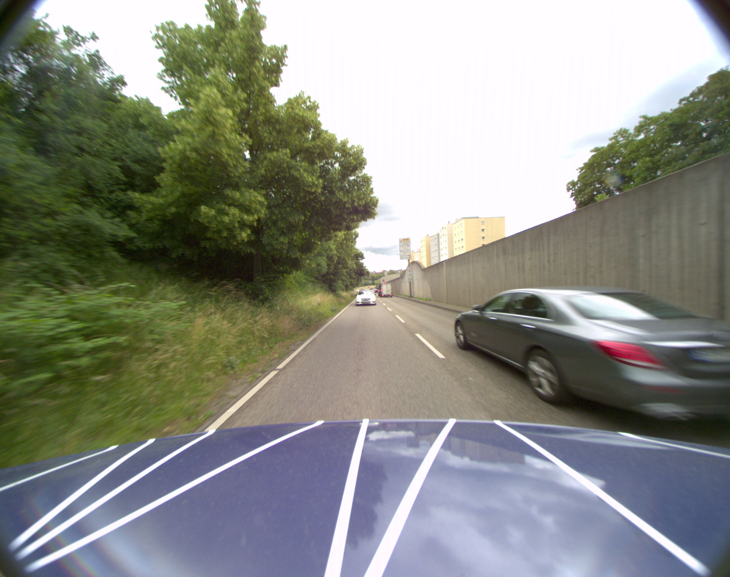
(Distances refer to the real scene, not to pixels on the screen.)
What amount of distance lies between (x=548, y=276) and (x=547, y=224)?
160cm

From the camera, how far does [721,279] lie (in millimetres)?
4125

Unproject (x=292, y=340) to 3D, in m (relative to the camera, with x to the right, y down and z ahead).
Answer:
(-2.40, 1.60, 8.31)

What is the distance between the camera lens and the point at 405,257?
111 ft

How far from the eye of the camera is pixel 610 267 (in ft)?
19.7

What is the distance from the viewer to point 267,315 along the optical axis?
9505 mm

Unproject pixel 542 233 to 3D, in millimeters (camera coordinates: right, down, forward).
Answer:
(5726, -1866, 8319)

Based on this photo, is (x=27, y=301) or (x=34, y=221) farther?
(x=34, y=221)

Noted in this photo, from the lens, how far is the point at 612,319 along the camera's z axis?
2539mm

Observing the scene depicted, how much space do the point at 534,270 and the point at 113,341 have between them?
35.5 ft

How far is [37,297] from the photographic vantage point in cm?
407

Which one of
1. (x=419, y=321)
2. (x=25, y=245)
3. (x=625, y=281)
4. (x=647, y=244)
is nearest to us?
(x=25, y=245)

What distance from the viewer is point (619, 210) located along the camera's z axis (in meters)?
5.70

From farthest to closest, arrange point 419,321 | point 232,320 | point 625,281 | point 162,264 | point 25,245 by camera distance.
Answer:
point 419,321 > point 162,264 > point 232,320 > point 625,281 > point 25,245

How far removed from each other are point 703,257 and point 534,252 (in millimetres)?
4487

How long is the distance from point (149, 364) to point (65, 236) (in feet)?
10.5

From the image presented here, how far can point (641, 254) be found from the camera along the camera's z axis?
531 cm

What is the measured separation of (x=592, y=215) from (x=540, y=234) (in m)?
1.98

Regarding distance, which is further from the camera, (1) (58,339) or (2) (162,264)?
(2) (162,264)

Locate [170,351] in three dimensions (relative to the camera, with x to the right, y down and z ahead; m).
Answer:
(-3.63, 1.10, 4.74)

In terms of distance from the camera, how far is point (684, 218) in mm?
4564

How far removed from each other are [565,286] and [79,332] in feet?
34.4

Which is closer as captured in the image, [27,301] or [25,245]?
[27,301]
